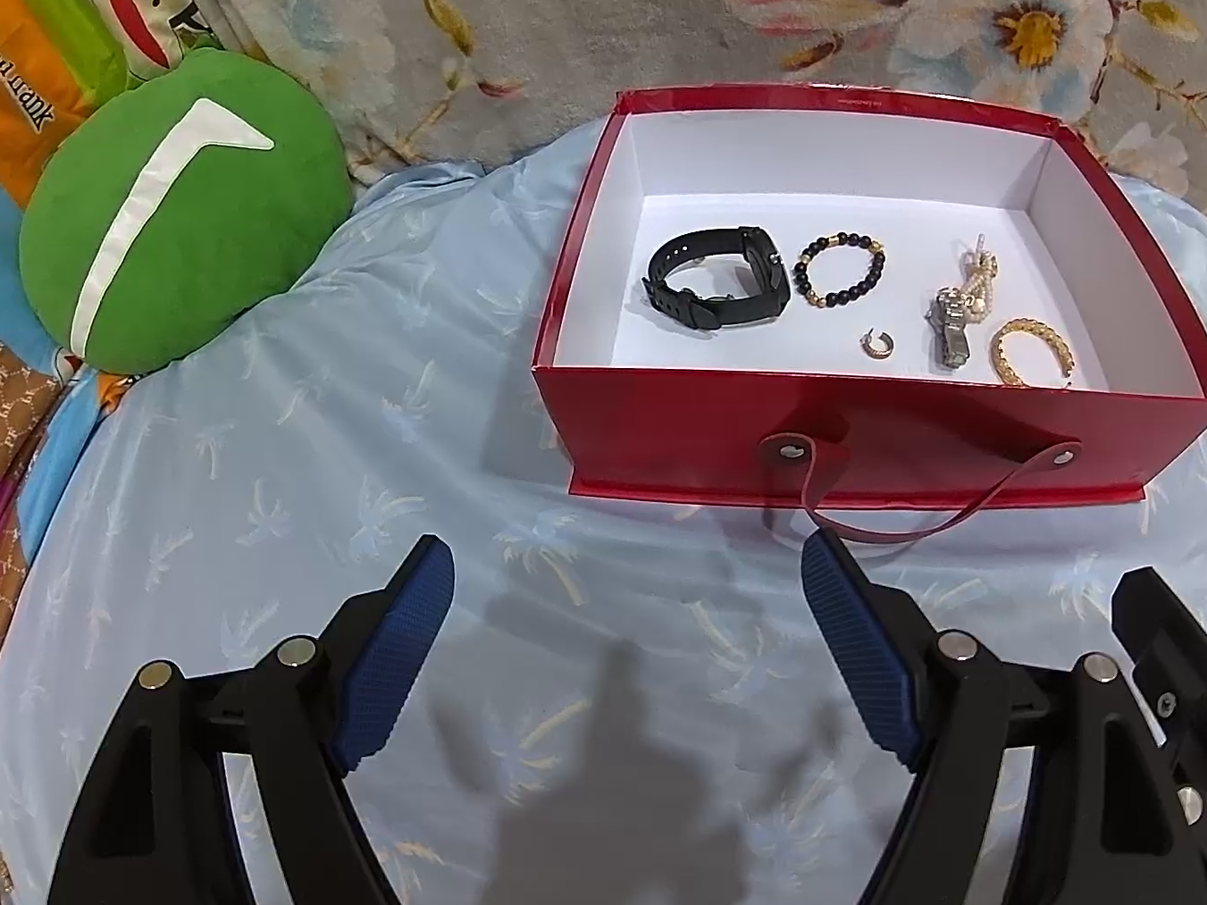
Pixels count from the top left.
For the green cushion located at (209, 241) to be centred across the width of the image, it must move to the right.
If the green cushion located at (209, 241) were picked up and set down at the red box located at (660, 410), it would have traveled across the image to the right.
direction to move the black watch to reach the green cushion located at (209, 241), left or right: left
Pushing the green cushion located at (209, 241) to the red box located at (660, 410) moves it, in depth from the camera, closer
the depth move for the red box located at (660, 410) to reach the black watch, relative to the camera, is farther
